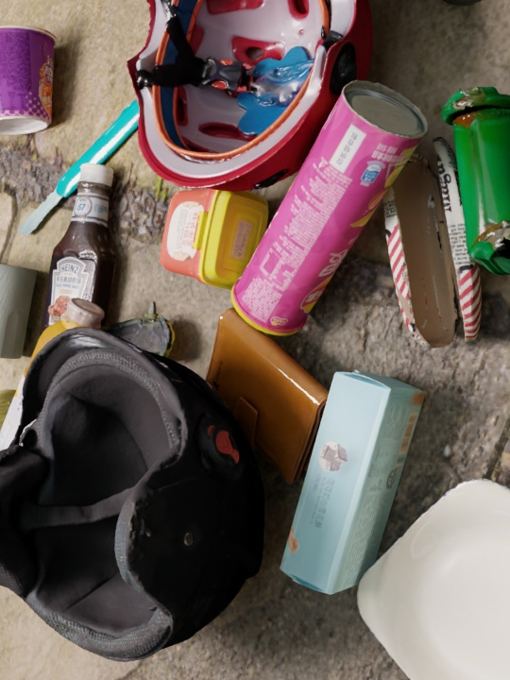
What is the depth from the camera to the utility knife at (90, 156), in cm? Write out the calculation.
Opposite edges: (139, 108), (22, 234)
True span across the line of sight ≈ 19.0 cm
Span in the image = √((139 − 22)² + (234 − 108)²) = 172 px
Focal length ≈ 870 px
Distance from the camera = focal length × true span / span in the image = 870 × 19.0 / 172 = 96.1 cm
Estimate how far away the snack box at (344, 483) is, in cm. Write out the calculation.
Opposite edges: (384, 376), (319, 592)
True span across the line of sight ≈ 18.4 cm
Span in the image = √((384 − 319)² + (592 − 376)²) = 226 px
Distance from the camera = focal length × true span / span in the image = 870 × 18.4 / 226 = 70.8 cm
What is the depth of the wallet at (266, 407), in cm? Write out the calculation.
Opposite edges: (227, 309), (291, 483)
True span across the line of sight ≈ 16.5 cm
Span in the image = √((291 − 227)² + (483 − 309)²) = 185 px
Distance from the camera = focal length × true span / span in the image = 870 × 16.5 / 185 = 77.6 cm
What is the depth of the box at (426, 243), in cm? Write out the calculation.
Opposite edges: (422, 150), (466, 341)
True span across the line of sight ≈ 15.3 cm
Span in the image = √((466 − 422)² + (341 − 150)²) = 196 px
Distance from the camera = focal length × true span / span in the image = 870 × 15.3 / 196 = 67.9 cm
